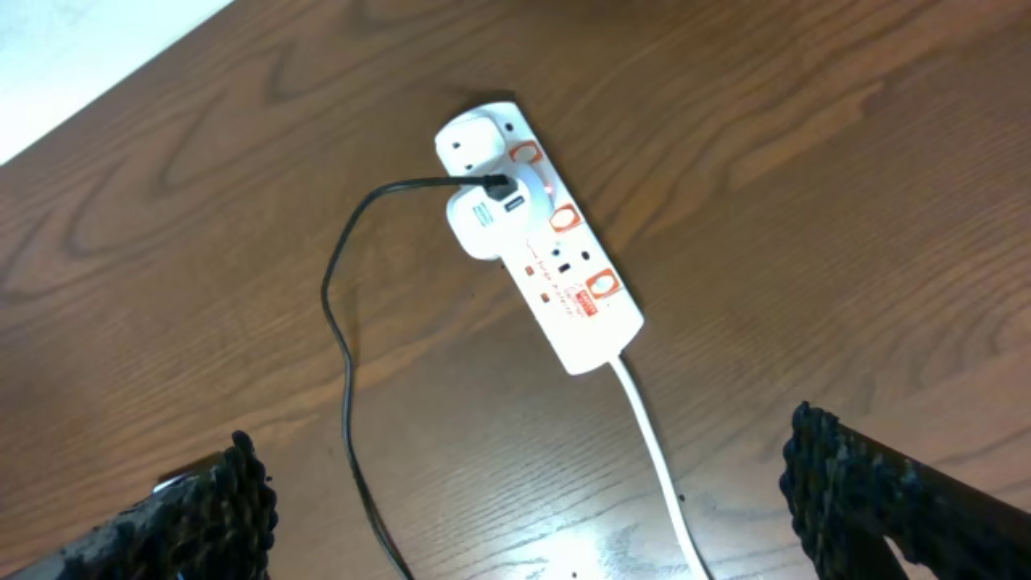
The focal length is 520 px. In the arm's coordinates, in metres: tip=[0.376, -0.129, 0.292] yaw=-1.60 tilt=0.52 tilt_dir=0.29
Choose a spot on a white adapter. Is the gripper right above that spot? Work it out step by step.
White adapter: pixel (521, 226)
Spot straight below the gripper: (581, 364)
Gap right in the image ~ -0.038 m
Gap up in the image ~ 0.091 m
Image right, in the arm's axes = (cos(yaw), sin(yaw)) = (cos(-1.60), sin(-1.60)) = (-0.029, -1.000)
Image up, in the arm's axes = (-sin(yaw), cos(yaw)) = (1.000, -0.029)
Move = gap right * image right + gap up * image up = -0.038 * (-0.029, -1.000) + 0.091 * (1.000, -0.029) = (0.092, 0.035) m
Target = tip + move = (0.376, -0.129) + (0.092, 0.035) = (0.468, -0.094) m
Length of the move = sqrt(0.092**2 + 0.035**2) = 0.098 m
Lined up (within 0.02 m)? 0.098 >= 0.02, so no
